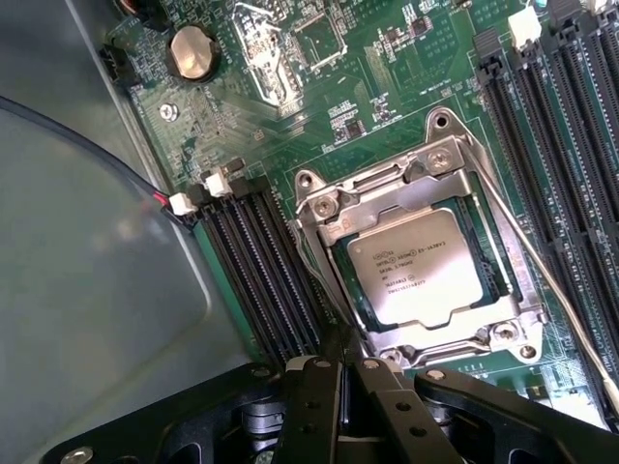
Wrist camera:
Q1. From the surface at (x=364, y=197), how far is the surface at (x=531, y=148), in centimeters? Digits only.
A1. 6.0

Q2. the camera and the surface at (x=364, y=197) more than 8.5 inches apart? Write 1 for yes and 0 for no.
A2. 0

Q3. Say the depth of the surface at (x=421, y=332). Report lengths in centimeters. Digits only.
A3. 15.3

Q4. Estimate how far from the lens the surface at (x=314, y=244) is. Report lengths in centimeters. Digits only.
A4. 16.2

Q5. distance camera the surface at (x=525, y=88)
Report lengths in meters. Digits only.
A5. 0.124

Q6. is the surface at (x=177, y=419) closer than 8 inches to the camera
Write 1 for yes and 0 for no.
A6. 1

